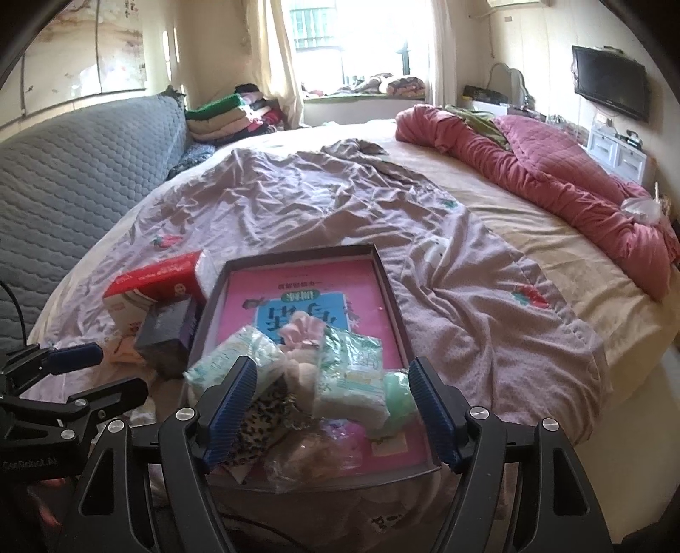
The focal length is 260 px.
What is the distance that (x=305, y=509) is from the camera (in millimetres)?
172

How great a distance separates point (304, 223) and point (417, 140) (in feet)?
2.721

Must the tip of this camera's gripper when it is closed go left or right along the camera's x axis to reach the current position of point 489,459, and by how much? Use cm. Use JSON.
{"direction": "right", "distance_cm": 4.2}

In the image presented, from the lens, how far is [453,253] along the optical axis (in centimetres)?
37.5

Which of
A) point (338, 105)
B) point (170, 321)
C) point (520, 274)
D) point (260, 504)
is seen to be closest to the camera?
point (260, 504)

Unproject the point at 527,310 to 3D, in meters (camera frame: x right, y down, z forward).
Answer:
(0.244, 0.024, 0.267)

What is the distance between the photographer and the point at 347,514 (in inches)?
6.74

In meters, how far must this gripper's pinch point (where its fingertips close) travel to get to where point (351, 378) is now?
0.046

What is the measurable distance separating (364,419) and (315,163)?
2.678ft

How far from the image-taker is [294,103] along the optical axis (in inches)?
81.01

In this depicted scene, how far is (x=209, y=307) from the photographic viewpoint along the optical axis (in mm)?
304

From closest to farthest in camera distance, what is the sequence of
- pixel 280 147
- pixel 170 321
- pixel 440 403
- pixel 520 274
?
1. pixel 440 403
2. pixel 170 321
3. pixel 520 274
4. pixel 280 147

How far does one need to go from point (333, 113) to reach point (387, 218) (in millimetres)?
2652

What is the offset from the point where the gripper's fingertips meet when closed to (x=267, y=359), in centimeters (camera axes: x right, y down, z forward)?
(-5.3, 1.5, 6.2)

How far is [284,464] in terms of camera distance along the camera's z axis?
0.518 feet

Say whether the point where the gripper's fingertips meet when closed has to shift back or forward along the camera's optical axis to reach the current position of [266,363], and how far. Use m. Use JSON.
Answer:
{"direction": "forward", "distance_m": 0.059}

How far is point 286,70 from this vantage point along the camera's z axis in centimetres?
183.0

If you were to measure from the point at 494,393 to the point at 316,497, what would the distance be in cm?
19.7

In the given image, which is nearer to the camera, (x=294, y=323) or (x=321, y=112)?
(x=294, y=323)

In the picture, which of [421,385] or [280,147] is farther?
[280,147]

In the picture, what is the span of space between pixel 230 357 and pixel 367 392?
10.5 centimetres

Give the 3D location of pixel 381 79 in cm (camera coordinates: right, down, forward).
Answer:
(56.3, -254.7, 236.8)

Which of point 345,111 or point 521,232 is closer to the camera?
point 521,232

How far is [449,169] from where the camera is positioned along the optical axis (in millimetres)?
739

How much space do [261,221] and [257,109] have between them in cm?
199.0

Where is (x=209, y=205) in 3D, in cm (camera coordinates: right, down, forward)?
(-34.1, -23.3, 63.1)

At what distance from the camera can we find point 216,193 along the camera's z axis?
66.2 cm
